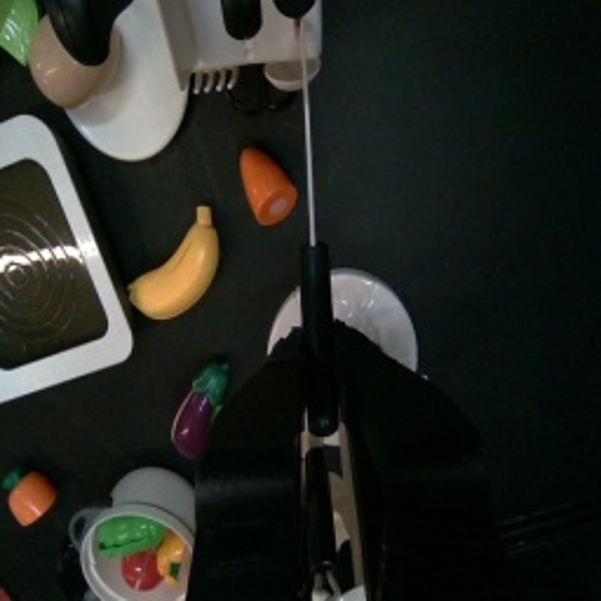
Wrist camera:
Looking at this photo, would you say the spot at pixel (50, 566) is nearer to the camera than the spot at pixel (247, 557)?
Nope.
How distant is the spot at pixel (247, 557) from the spot at pixel (444, 92), in inches? No need to be exact.
11 in.
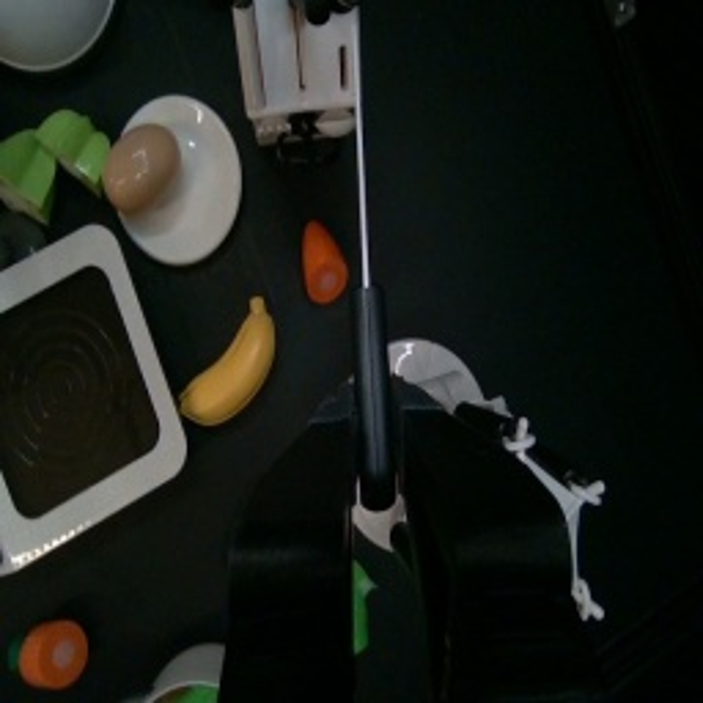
Looking at this photo, would you say the holder at (295, 61) is nearer to the camera than the carrot at (328, 264)?
Yep.
How distant is the carrot at (328, 264) from the banana at (229, 366), in inches? No need to be exact.
4 in.
